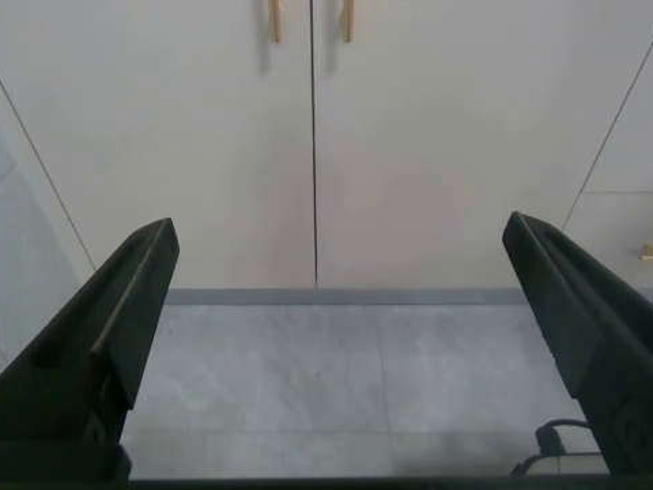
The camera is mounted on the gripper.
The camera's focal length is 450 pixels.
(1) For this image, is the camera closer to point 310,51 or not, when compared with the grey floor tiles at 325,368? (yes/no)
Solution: Yes
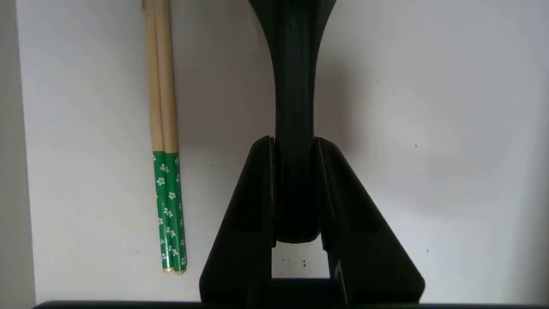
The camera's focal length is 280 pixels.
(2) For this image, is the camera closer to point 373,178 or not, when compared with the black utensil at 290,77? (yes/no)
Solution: No
